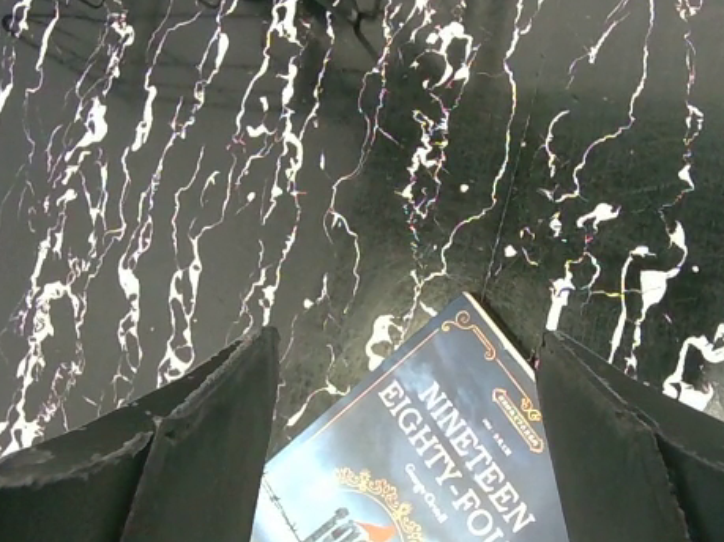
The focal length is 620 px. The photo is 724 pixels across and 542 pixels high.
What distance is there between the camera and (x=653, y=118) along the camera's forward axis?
32.7 centimetres

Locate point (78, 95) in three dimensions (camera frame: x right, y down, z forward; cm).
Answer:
(-23.7, -14.8, 53.3)

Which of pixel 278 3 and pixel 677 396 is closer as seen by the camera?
pixel 677 396

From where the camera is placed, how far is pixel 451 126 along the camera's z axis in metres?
0.380

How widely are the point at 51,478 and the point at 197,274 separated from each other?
39.2cm

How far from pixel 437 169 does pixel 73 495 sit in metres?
0.336

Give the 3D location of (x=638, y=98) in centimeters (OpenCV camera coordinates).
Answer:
(15.4, -9.7, 33.2)

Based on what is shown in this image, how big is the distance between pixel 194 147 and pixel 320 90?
0.110 metres

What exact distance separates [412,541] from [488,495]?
0.051 metres

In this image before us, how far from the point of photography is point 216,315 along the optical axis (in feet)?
1.440

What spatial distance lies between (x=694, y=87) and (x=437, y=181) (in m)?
0.153

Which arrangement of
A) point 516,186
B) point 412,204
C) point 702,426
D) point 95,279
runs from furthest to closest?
point 95,279 > point 412,204 > point 516,186 > point 702,426

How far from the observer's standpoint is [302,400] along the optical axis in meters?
0.401

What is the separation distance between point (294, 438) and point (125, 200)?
9.40 inches

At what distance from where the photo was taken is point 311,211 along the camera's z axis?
0.416m

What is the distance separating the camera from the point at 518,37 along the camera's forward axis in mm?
368

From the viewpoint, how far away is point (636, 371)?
31.5 centimetres

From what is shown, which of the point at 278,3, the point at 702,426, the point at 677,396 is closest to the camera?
the point at 702,426

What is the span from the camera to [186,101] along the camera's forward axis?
47.9cm

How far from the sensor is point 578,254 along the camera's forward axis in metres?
0.336

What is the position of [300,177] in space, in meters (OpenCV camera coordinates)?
(-0.041, -0.064, 0.424)

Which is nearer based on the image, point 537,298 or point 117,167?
point 537,298

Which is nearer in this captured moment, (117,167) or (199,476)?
(199,476)
